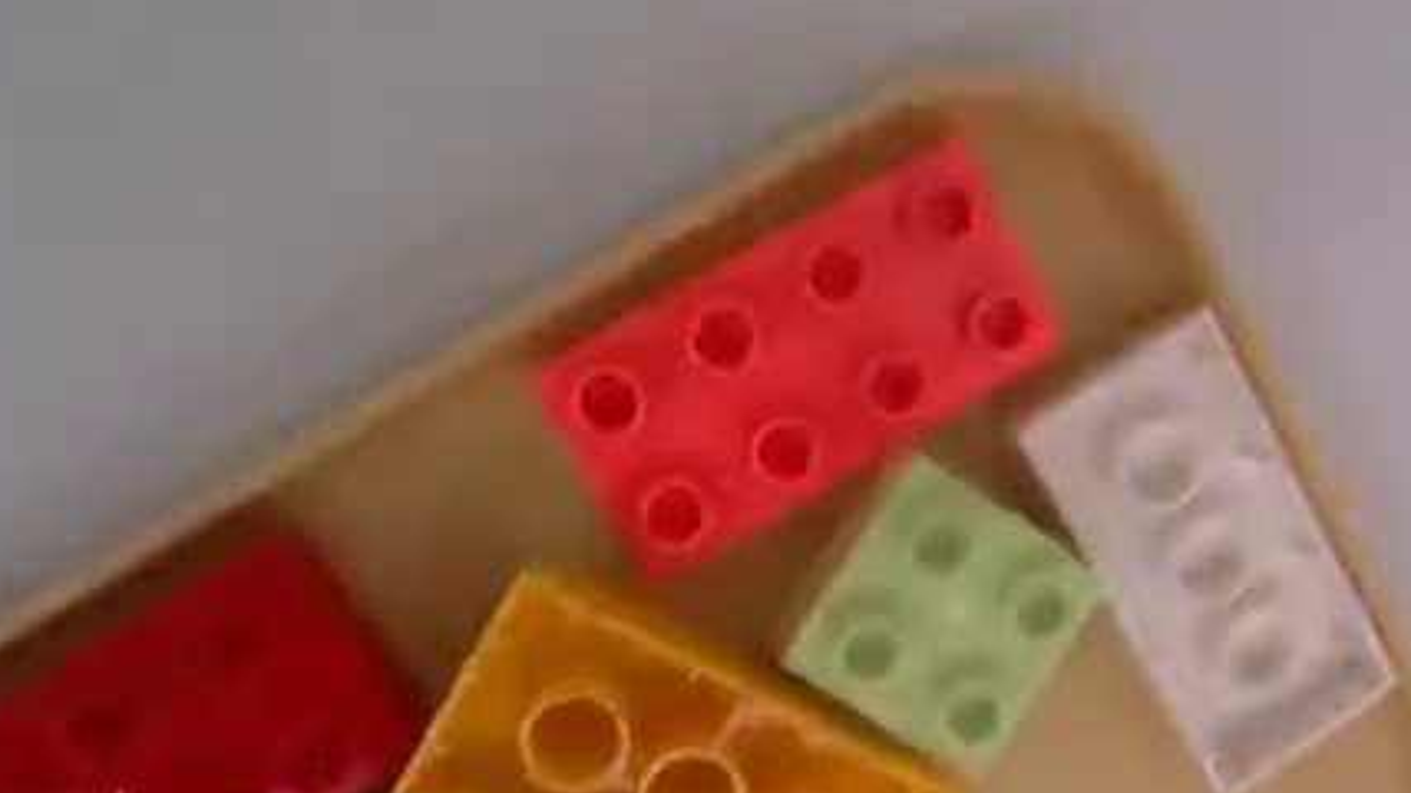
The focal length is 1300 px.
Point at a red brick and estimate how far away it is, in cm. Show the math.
Position in the image: (798, 355)
Opposite edges: (588, 481), (1009, 234)
Span in pixels = √((1009 - 588)² + (481 - 234)²) = 488 px
Physical span ≈ 6.3 cm
Distance = focal length · physical span / span in pixels = 1300 · 6.3 / 488 = 16.8 cm
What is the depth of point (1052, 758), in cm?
19.4
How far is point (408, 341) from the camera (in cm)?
16.7
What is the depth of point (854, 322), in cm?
16.8
